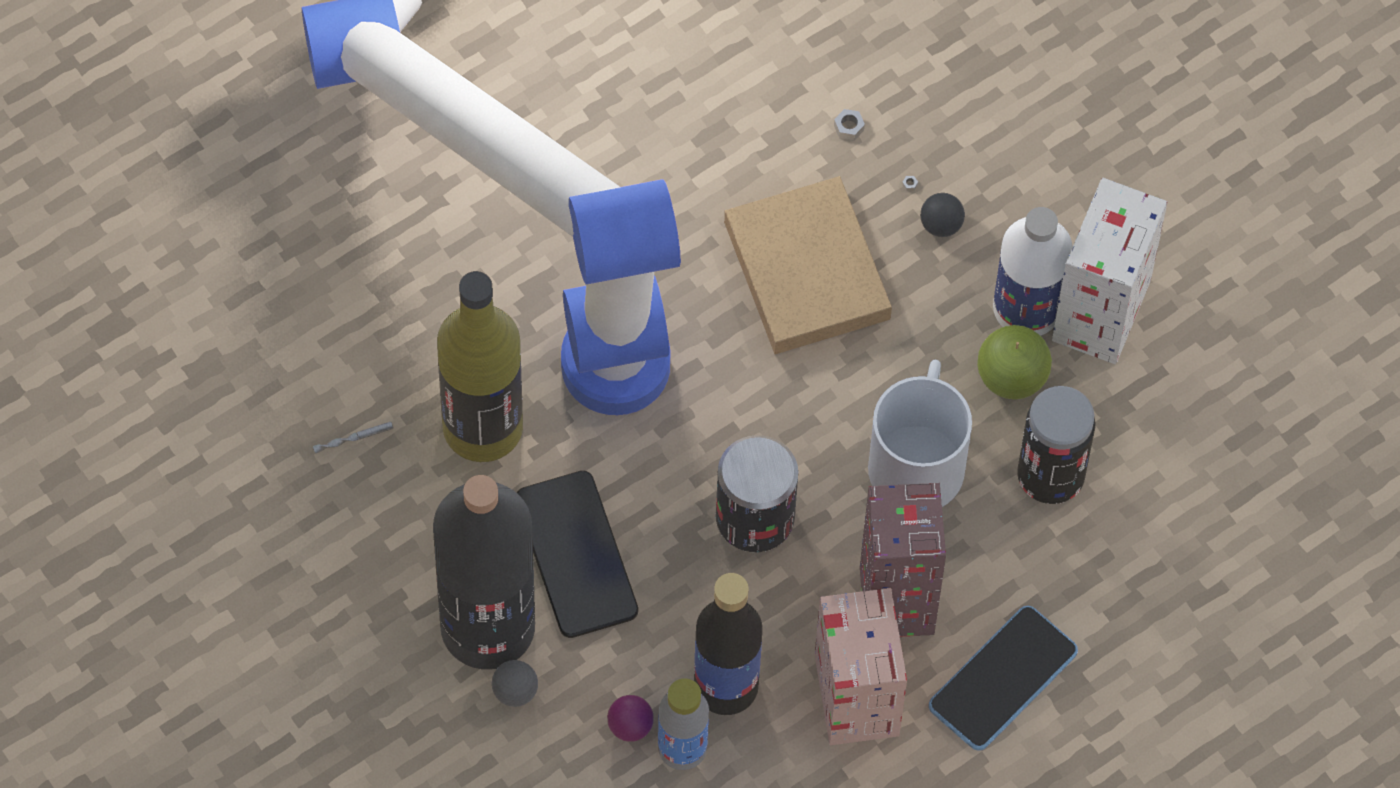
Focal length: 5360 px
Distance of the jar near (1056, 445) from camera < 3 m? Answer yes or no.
no

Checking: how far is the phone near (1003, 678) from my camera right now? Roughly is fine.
Roughly 4.9 m.

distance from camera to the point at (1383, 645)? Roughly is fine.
I'd say 5.0 m.

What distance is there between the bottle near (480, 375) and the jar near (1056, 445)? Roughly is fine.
0.5 m or so.

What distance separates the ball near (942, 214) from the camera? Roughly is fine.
About 5.1 m.

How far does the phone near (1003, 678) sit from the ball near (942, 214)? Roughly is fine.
About 0.5 m.

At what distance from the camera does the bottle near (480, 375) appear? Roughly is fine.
4.9 m or so.

